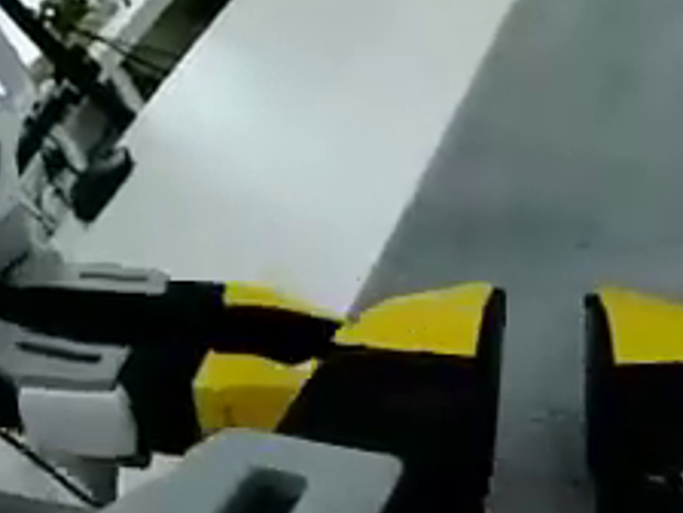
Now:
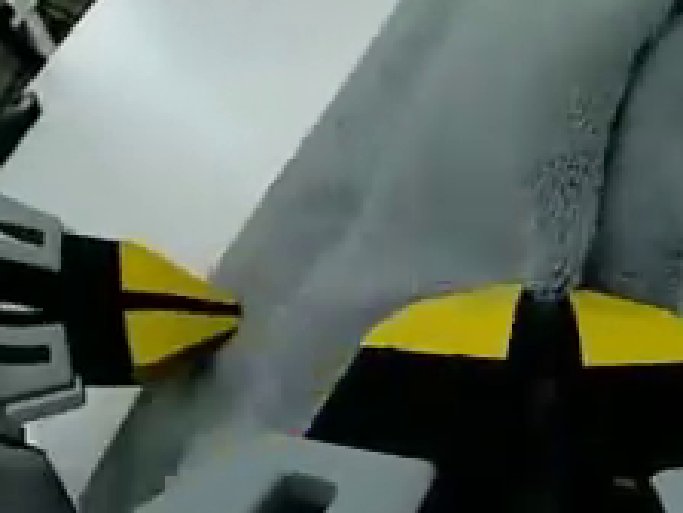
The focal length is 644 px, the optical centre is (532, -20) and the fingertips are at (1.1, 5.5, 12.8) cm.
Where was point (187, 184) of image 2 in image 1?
[294, 239]
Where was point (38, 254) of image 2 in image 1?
[138, 286]
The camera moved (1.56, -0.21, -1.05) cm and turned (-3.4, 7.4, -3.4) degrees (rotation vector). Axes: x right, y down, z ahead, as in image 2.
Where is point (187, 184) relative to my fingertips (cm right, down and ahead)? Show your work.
Same point in image 1: (294, 239)
Lens distortion: too large to triangulate
Depth ≈ 28.4 cm
Right of the camera ≈ -17.7 cm
Down from the camera ≈ 10.4 cm
From the fingertips = (right, down, depth) − fingertips = (-17.7, 10.4, 28.4) − (1.1, 5.5, 12.8) = (-18.8, 4.9, 15.6) cm
Between the fingers? no
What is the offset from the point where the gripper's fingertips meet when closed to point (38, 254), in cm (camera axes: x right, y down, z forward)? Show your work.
Same point in image 1: (138, 286)
Lens distortion: too large to triangulate
Depth ≈ 15.6 cm
Right of the camera ≈ -16.8 cm
Down from the camera ≈ 9.3 cm
From the fingertips = (right, down, depth) − fingertips = (-16.8, 9.3, 15.6) − (1.1, 5.5, 12.8) = (-17.9, 3.8, 2.8) cm
Between the fingers? no
